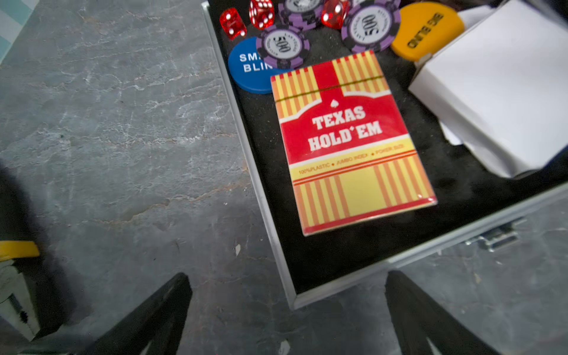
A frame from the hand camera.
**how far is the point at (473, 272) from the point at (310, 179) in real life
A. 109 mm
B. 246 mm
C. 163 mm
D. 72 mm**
A

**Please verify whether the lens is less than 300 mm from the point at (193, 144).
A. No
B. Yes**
B

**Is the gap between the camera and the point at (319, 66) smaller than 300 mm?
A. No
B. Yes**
B

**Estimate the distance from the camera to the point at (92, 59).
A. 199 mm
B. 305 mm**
A

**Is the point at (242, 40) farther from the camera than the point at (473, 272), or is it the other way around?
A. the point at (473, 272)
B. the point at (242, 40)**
B

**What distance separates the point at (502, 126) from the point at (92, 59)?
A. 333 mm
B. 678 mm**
A

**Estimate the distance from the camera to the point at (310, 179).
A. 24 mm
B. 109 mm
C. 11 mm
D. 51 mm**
B

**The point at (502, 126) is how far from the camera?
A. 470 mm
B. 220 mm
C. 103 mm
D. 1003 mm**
C

